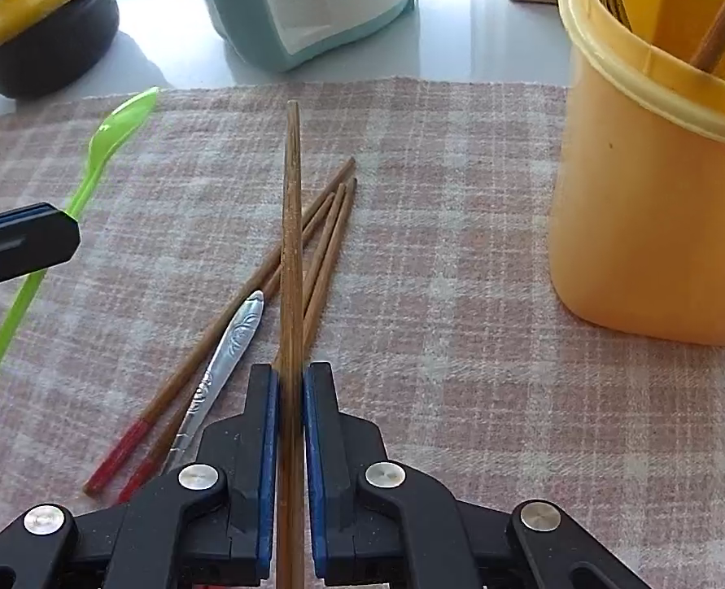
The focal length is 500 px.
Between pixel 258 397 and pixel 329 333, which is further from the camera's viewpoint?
pixel 329 333

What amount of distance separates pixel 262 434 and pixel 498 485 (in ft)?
0.423

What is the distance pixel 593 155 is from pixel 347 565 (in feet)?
0.429

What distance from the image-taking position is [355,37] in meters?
0.319

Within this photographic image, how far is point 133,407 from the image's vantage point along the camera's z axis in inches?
8.51

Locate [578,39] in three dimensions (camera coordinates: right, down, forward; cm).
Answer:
(5.9, -6.4, 11.1)

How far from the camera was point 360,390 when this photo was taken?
0.692 ft

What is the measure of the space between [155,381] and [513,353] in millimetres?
164

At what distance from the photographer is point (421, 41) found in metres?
0.323

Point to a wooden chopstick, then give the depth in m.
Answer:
(290, 238), 0.145 m

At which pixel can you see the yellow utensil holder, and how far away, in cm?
(708,212), 11.8 cm

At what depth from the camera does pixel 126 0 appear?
438 millimetres

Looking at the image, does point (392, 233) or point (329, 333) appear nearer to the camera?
point (329, 333)

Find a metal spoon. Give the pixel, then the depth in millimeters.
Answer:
(223,360), 221 millimeters

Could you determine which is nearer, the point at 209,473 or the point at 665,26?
the point at 209,473

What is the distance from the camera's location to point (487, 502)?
18.2 centimetres

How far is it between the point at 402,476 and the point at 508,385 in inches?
5.27

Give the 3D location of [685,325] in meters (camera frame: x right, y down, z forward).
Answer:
(0.138, 0.016, 0.180)

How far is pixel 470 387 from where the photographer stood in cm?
20.6

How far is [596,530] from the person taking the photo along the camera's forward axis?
6.68 inches

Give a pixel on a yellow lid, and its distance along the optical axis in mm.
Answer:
(34, 1), 295 mm
